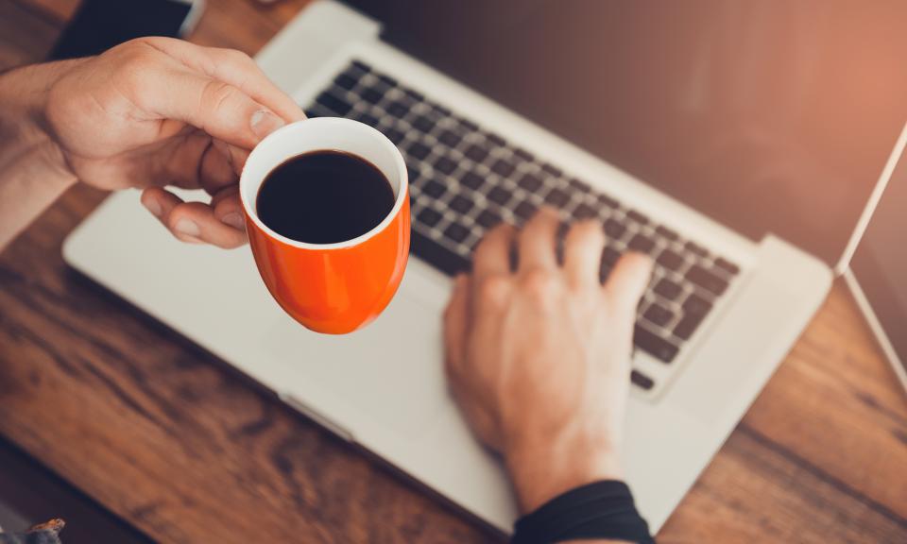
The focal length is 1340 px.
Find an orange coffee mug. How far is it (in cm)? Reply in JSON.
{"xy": [339, 264], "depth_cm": 57.5}
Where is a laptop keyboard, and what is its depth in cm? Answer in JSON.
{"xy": [514, 193], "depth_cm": 80.9}
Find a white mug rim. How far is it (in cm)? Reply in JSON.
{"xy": [315, 125], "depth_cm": 59.6}
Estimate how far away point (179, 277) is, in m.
0.783
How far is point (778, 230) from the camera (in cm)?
78.5
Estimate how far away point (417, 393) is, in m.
0.757
